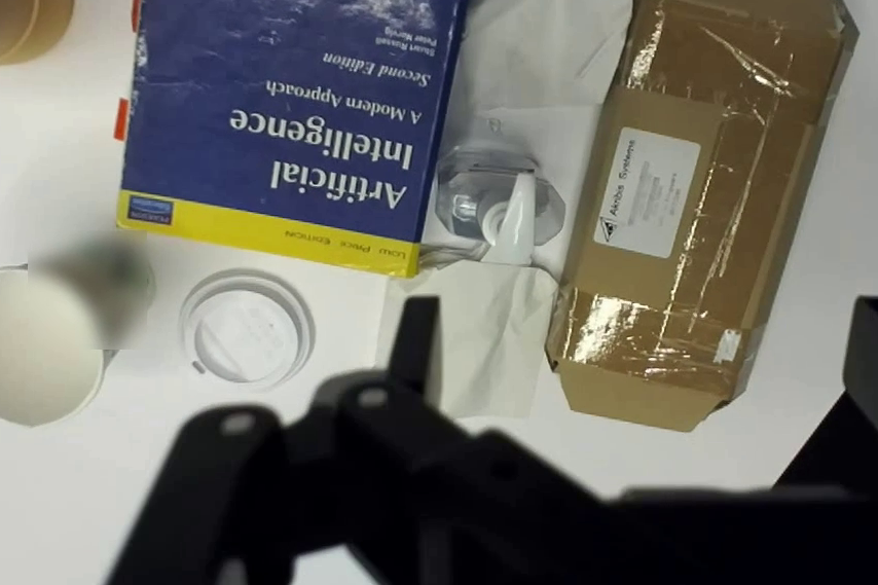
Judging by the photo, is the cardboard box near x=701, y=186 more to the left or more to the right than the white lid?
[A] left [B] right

B

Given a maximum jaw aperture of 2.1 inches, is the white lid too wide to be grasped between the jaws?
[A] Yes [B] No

A

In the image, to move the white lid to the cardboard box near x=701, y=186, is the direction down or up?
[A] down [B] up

B

